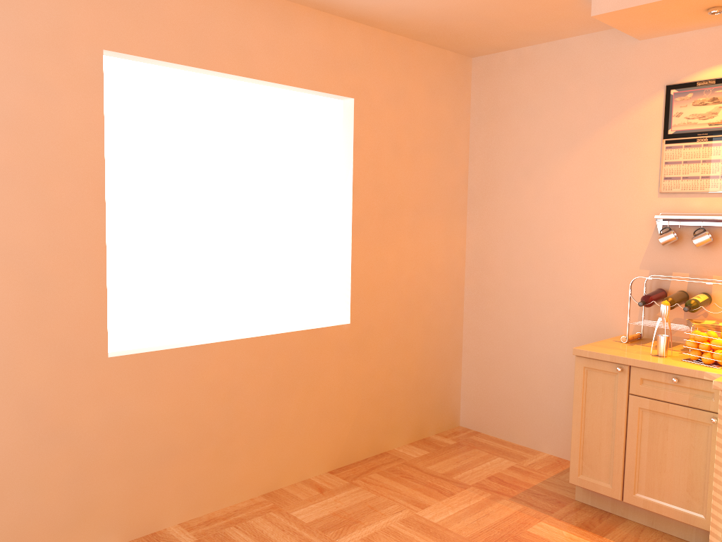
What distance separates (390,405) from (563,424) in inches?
44.5

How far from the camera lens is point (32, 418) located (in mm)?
2631

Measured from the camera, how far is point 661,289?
355cm

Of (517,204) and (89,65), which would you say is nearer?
(89,65)

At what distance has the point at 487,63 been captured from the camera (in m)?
4.38

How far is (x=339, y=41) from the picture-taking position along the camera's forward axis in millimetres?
3621

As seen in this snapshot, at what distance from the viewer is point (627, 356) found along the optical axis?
317 centimetres

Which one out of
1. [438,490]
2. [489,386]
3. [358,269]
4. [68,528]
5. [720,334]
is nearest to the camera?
[68,528]

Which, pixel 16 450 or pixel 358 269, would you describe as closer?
pixel 16 450

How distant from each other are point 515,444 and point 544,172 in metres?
1.87

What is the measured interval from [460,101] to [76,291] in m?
2.88

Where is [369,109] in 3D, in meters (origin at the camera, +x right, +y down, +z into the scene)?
(0.05, -0.99, 3.82)

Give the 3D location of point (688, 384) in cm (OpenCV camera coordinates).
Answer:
(154, 54, 295)

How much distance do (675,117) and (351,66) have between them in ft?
6.10

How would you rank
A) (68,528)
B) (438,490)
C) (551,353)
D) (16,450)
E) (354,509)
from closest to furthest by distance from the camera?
(16,450) < (68,528) < (354,509) < (438,490) < (551,353)

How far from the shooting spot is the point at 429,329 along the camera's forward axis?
14.4 ft

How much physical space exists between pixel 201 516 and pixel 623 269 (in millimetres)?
2767

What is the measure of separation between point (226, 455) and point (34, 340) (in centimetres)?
117

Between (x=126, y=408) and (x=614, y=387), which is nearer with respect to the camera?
(x=126, y=408)

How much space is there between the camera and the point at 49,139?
2.59 meters

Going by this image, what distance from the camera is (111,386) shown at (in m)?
2.85

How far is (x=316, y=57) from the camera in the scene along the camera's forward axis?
11.5ft

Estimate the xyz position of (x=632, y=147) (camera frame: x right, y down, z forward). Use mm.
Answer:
(1600, -728, 3680)
